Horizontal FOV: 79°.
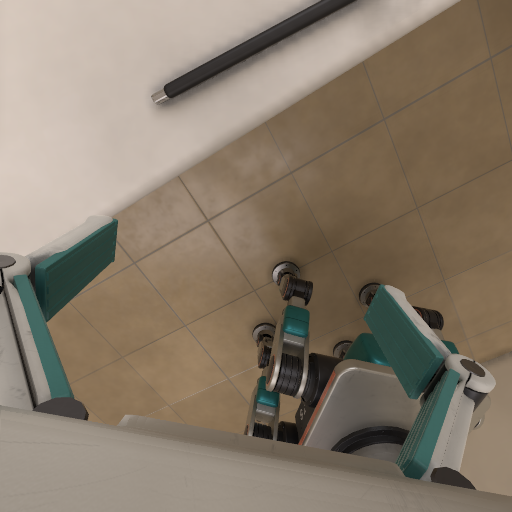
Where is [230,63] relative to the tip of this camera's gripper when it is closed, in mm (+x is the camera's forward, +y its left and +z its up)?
(5, 11, 119)

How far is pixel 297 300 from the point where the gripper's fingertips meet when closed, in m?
0.597

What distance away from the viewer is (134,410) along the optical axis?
133.6cm

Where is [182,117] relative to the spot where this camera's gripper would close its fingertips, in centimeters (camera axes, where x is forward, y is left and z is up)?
(2.3, 4.3, 9.6)

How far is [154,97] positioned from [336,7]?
0.113 meters

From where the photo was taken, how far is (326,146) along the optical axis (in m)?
0.914

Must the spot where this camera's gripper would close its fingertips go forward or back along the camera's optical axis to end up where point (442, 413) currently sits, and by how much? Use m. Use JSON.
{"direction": "back", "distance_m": 0.078}

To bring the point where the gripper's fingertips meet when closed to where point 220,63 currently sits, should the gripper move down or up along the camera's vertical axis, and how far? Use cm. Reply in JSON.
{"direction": "up", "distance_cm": 11.8}

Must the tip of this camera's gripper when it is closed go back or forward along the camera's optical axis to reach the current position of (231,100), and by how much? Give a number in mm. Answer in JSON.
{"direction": "forward", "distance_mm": 20}

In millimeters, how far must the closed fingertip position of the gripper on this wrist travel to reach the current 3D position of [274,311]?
992

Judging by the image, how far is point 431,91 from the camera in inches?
33.84

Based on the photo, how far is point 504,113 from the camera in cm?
88.4

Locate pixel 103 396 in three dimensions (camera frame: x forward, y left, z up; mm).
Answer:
(1301, 639, -589)

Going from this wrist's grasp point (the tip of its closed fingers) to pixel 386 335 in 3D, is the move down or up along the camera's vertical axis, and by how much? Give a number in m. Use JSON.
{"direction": "down", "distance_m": 0.031}

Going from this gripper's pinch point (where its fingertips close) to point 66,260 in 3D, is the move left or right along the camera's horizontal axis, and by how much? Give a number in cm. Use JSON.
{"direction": "left", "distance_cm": 6.8}

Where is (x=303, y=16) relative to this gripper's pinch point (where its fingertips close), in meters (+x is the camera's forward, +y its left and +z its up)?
(-0.003, -0.029, 0.139)

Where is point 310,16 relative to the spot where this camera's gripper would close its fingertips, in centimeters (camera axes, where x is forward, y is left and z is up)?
(-0.3, -3.3, 13.9)

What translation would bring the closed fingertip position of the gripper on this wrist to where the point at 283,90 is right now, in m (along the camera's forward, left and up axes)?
(0.018, -0.020, 0.110)
